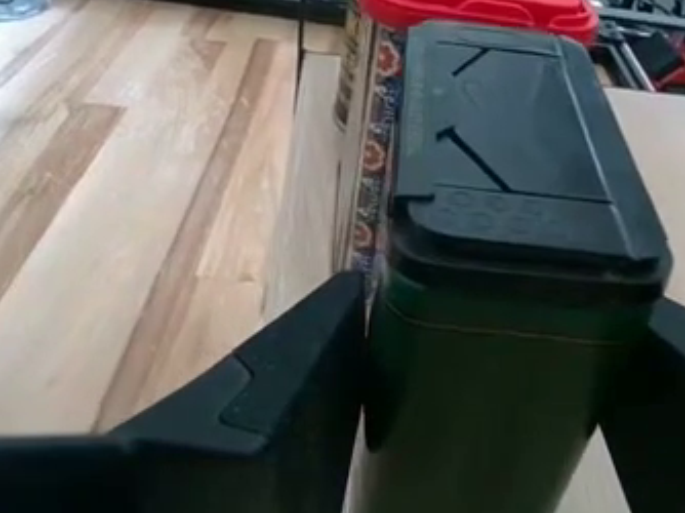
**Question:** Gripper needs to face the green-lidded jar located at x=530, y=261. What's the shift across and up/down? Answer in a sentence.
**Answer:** Move 0 inches to the right and 1 inch up to align with the green-lidded jar located at x=530, y=261.

